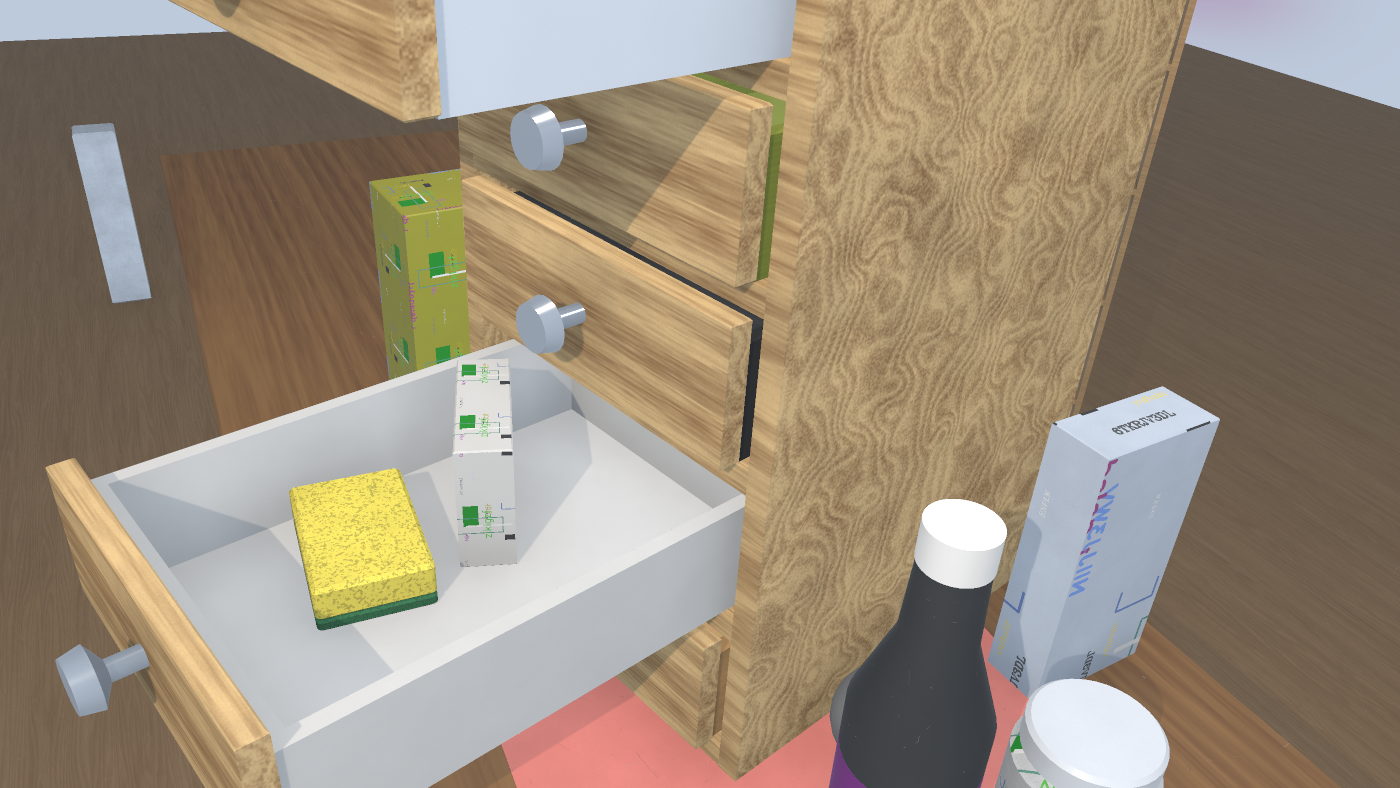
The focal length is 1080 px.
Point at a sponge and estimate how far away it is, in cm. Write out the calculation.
Pixel: (362, 548)
Endpoints: (302, 560), (423, 533)
Apparent size = √((423 − 302)² + (560 − 533)²) = 124 px
Real size ≈ 5.6 cm
Distance from the camera = focal length × real size / apparent size = 1080 × 5.6 / 124 = 48.8 cm
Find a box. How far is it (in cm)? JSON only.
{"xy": [484, 463], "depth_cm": 50.8}
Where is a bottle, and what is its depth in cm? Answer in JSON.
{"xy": [929, 666], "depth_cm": 40.0}
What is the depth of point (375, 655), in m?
0.48
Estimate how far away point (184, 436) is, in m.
1.99
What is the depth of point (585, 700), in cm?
60.6
